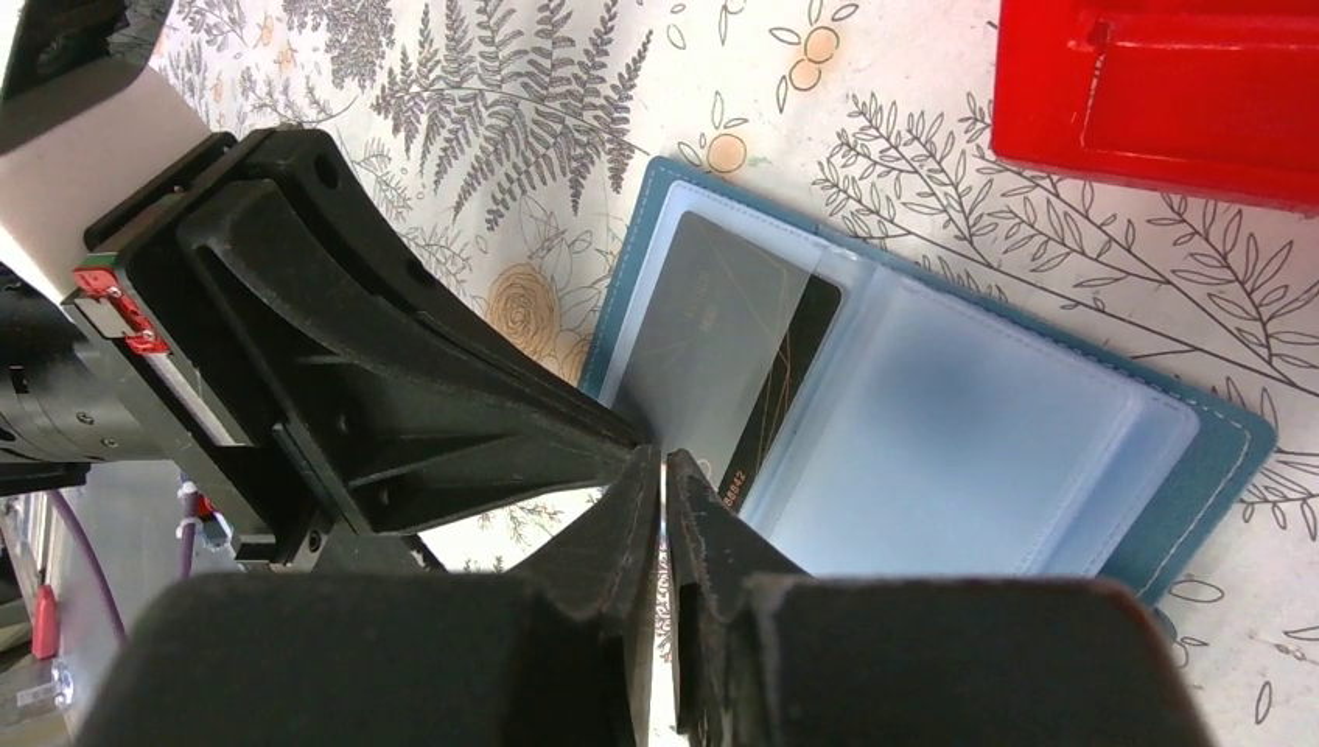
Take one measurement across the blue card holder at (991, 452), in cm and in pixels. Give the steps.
True span ≈ 15.6 cm
Edges: (605, 305), (1186, 560)
Span in the image = √((1186 − 605)² + (560 − 305)²) = 634 px
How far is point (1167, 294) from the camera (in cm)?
13.2
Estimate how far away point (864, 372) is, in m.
0.157
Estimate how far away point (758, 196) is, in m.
0.178
